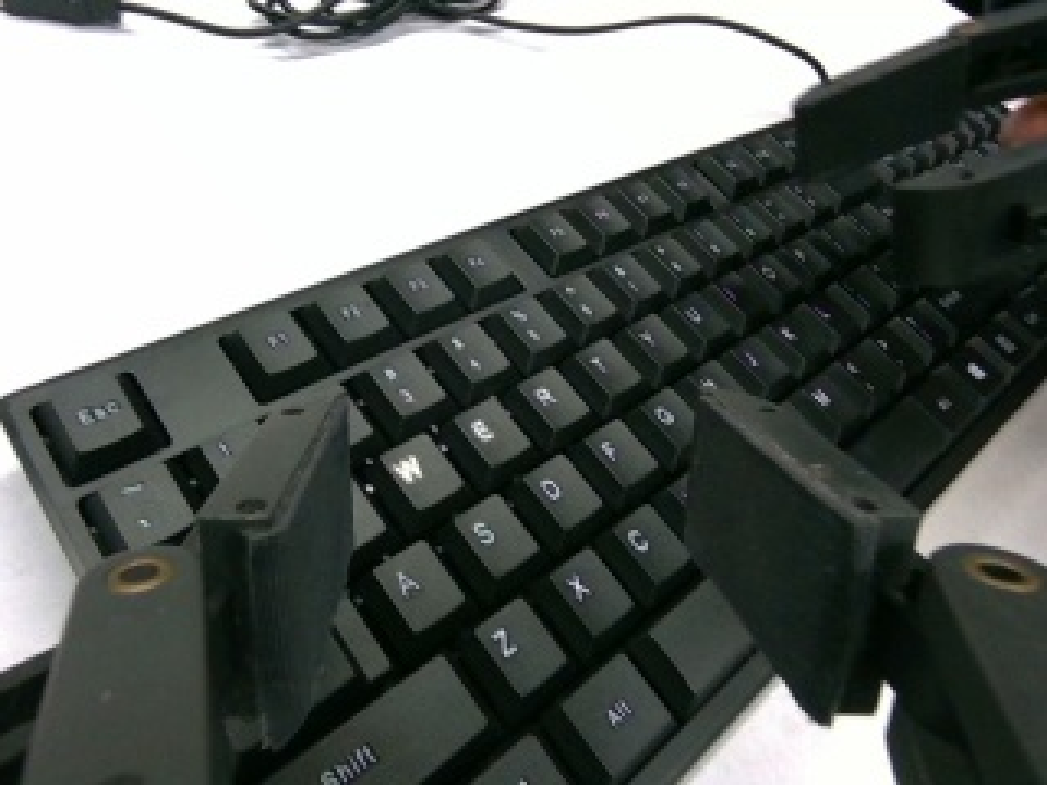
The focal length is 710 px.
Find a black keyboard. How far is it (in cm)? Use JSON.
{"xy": [544, 662], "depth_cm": 12.9}
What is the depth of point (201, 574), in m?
0.069
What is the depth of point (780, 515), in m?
0.080
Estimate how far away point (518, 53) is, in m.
0.296
